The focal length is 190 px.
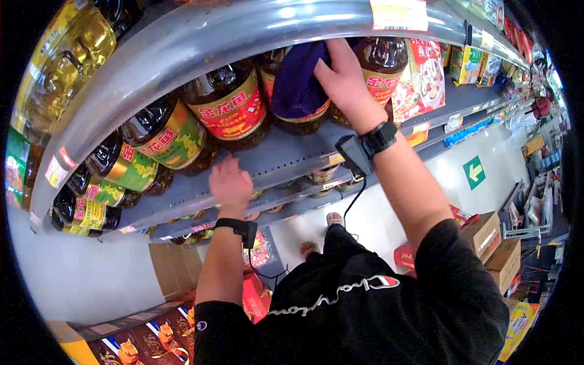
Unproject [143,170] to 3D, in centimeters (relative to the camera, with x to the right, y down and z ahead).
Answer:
(-35.3, -0.9, 34.2)

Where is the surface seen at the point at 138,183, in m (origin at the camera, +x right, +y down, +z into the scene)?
(-0.375, 0.023, 0.344)

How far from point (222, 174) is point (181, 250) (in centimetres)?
114.5

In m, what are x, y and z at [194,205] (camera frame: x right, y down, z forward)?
(-0.275, 0.089, 0.476)

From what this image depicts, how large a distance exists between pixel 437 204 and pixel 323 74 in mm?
257

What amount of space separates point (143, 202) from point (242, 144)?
0.38 m

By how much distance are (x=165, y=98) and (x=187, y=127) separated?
8.0cm

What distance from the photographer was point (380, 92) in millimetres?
319

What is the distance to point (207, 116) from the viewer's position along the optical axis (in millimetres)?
304

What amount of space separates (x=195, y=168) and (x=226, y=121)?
0.684ft

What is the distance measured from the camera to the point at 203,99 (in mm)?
278

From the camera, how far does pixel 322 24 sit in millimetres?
108

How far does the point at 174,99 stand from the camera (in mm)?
268

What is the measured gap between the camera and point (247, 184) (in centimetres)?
42.2

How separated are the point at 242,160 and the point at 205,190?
133mm

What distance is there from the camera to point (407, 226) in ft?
0.85

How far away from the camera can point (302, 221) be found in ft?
4.34

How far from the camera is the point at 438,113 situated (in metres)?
0.51
